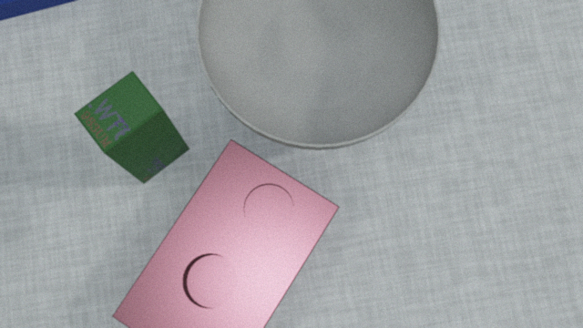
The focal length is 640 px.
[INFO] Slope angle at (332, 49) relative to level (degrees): 0°
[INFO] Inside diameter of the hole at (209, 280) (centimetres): 2.4 centimeters
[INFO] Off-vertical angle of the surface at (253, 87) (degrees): 63°
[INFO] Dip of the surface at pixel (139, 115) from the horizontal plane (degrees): 0°
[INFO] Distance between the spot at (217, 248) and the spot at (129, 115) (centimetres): 7.5 centimeters
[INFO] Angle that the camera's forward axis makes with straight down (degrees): 11°
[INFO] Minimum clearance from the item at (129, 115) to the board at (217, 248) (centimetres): 1.7 centimeters
